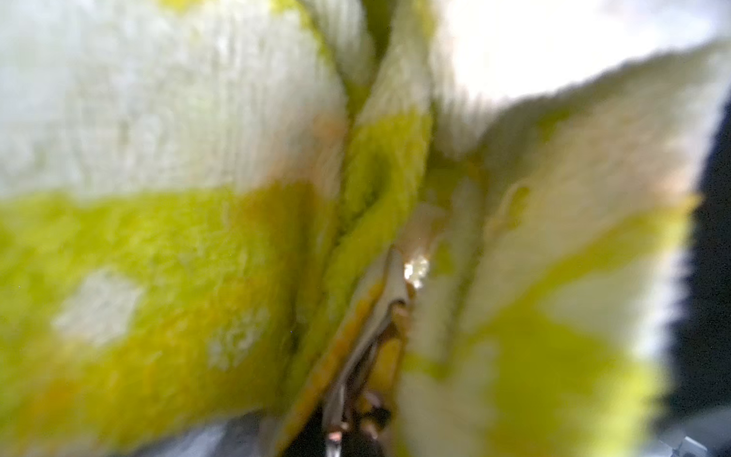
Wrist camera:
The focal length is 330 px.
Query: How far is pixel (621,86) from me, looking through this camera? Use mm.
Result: 51 mm
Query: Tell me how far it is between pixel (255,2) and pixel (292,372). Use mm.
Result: 68 mm
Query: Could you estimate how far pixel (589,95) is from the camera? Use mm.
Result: 53 mm
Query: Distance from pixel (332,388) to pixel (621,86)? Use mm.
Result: 73 mm
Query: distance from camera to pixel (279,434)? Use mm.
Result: 74 mm
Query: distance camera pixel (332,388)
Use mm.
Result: 73 mm
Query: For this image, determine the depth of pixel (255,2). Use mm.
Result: 43 mm
